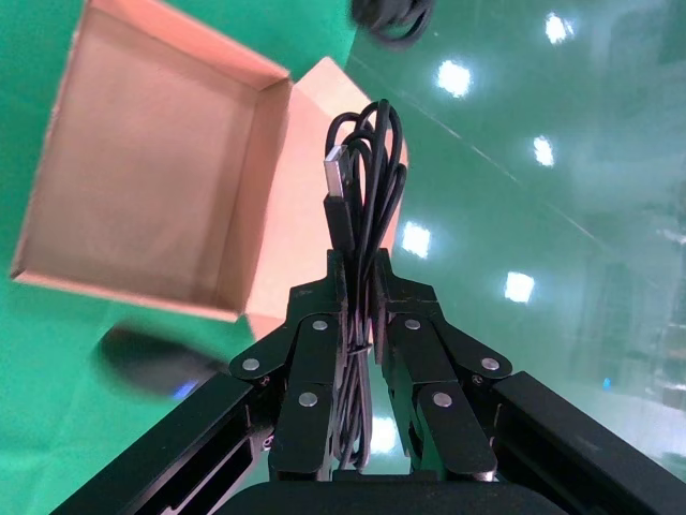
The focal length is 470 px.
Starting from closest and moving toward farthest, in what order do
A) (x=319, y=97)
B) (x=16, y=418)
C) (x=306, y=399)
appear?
(x=306, y=399) < (x=16, y=418) < (x=319, y=97)

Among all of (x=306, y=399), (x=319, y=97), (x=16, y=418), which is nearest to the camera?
(x=306, y=399)

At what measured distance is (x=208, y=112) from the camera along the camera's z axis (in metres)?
0.441

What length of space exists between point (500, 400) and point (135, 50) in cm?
42.3

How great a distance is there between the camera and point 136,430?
404 mm

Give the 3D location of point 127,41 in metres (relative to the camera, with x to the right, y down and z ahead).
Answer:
(-0.184, -0.184, 0.393)

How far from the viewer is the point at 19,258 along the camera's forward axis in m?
0.341

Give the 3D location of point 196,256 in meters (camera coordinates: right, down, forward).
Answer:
(-0.138, 0.000, 0.436)

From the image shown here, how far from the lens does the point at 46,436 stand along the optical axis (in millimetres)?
359

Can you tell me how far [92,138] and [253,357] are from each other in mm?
350

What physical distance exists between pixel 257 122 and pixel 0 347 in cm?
29.0

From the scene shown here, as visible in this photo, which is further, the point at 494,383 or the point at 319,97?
the point at 319,97

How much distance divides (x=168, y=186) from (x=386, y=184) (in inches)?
12.74

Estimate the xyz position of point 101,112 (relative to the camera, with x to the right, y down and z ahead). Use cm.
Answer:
(-20.0, -12.0, 38.0)

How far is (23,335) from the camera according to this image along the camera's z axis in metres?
0.349

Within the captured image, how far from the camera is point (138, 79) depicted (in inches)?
15.73

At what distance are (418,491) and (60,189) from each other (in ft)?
1.268

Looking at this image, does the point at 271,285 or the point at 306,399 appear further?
the point at 271,285

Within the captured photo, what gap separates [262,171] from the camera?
0.437m

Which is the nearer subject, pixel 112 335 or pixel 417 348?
pixel 417 348

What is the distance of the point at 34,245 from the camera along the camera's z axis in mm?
350

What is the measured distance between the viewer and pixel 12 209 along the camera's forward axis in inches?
13.52

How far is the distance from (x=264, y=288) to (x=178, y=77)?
20.7cm
